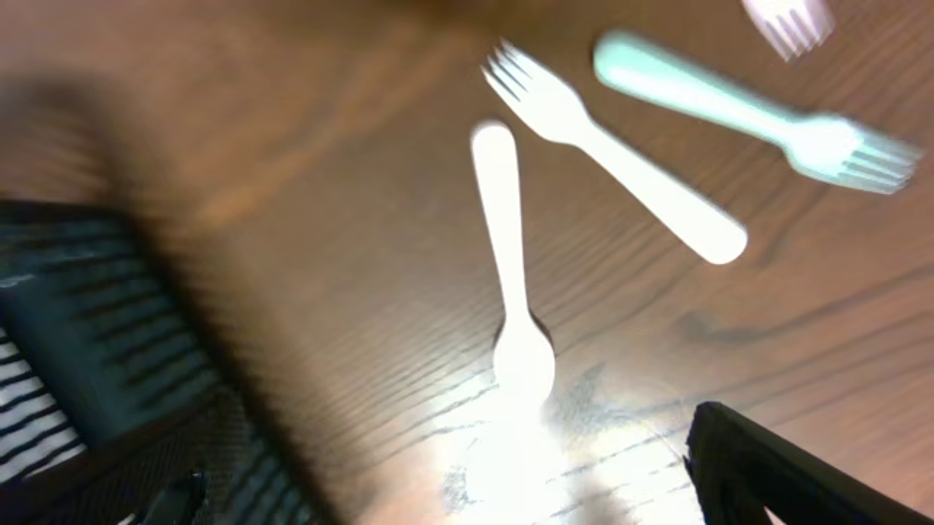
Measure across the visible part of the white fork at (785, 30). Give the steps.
Actual span ≈ 3.4 cm
Endpoints: (759, 30), (831, 30)
Span in pixels = 831 − 759 = 72 px
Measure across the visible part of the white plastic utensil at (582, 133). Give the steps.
Actual span ≈ 16.7 cm
Endpoints: (491, 59), (736, 257)
Span in pixels = √((736 − 491)² + (257 − 59)²) = 315 px
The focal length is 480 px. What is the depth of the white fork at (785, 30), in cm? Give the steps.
Distance from the camera = focal length × actual span / span in pixels = 480 × 3.4 / 72 = 22.7 cm
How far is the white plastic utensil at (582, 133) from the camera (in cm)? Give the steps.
Distance from the camera = focal length × actual span / span in pixels = 480 × 16.7 / 315 = 25.4 cm
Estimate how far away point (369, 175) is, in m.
0.26
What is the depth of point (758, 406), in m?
0.27
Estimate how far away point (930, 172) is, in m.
0.24
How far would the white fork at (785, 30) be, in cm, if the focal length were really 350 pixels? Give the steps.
Distance from the camera = focal length × actual span / span in pixels = 350 × 3.4 / 72 = 16.5 cm
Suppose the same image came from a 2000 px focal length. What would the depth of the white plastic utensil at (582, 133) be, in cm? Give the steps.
Distance from the camera = focal length × actual span / span in pixels = 2000 × 16.7 / 315 = 106.0 cm
